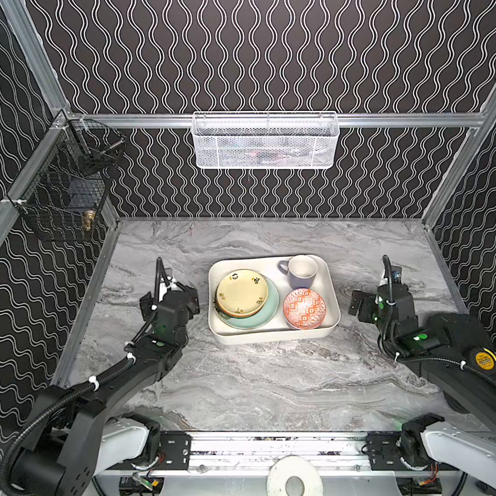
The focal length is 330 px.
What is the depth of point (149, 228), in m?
1.201
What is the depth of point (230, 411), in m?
0.819
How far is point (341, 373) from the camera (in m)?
0.876
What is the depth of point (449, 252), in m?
1.143
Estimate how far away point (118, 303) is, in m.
0.997
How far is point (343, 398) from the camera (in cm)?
84.2
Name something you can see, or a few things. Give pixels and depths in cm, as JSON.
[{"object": "purple mug white inside", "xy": [301, 270], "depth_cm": 105.1}, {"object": "red white patterned bowl", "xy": [304, 308], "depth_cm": 94.8}]
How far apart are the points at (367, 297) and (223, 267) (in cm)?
43.9
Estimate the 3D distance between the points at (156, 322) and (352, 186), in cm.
82.2
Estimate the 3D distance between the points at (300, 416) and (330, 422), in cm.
7.3
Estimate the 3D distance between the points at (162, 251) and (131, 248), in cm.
10.7
